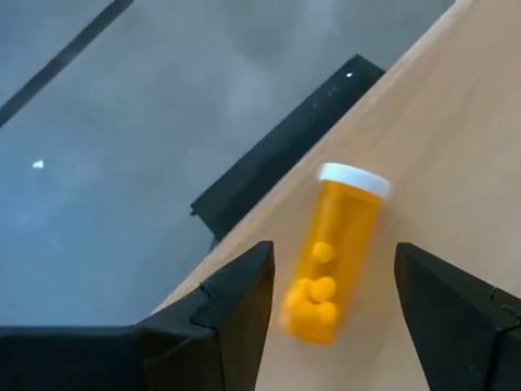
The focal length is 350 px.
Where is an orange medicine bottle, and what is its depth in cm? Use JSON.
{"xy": [329, 270], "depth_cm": 13.3}
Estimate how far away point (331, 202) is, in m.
0.136
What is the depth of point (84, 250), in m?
1.123
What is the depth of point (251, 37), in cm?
119.2
